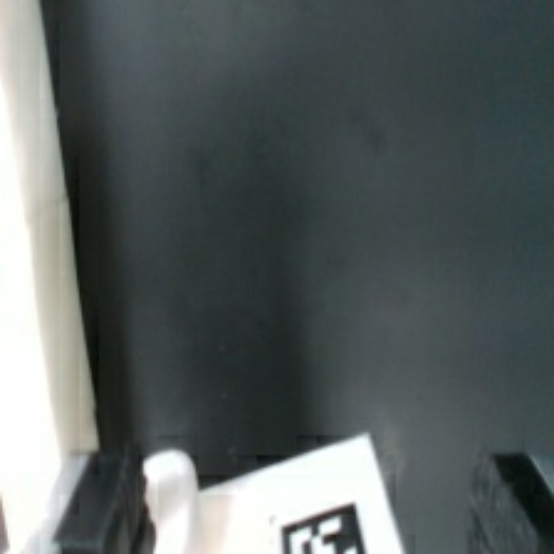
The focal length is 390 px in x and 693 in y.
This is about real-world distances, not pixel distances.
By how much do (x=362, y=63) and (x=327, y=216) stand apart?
3.5cm

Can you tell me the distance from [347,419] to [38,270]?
0.123m

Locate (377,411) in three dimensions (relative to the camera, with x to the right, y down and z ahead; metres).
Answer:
(0.042, 0.034, 0.172)

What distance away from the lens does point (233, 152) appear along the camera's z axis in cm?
14.9

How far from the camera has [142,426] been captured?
167 mm

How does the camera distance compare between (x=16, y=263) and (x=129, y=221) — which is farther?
(x=129, y=221)

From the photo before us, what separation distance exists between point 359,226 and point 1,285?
0.125 metres

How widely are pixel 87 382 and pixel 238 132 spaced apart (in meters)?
0.084

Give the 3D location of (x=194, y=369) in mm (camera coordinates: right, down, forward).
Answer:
(-36, 23, 164)

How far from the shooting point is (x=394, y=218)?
6.18 inches

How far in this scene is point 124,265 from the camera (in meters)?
0.155

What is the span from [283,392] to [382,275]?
0.050m

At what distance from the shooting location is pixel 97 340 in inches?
6.27

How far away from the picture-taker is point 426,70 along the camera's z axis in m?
0.148

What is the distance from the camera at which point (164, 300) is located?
0.158 metres

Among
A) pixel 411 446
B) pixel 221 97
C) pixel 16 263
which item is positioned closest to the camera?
pixel 16 263

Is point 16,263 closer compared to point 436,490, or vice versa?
point 16,263

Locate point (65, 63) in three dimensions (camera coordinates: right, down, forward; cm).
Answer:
(-7.8, -4.2, 14.1)

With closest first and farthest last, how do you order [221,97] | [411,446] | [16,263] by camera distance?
[16,263] < [221,97] < [411,446]

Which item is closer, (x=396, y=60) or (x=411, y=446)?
(x=396, y=60)

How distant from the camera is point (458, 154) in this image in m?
0.154

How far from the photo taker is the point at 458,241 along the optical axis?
160 mm

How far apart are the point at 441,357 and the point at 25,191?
16.1 centimetres
